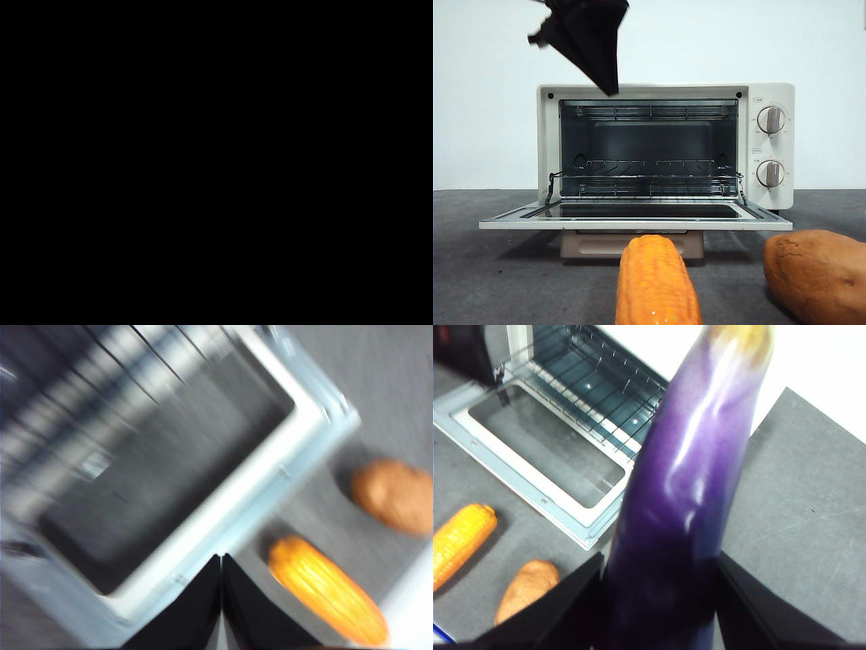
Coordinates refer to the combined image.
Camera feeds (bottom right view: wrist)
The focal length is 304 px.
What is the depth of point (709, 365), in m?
0.088
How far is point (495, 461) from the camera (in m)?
0.405
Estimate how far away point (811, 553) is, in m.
0.542
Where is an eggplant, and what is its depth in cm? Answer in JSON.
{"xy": [683, 508], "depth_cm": 8.4}
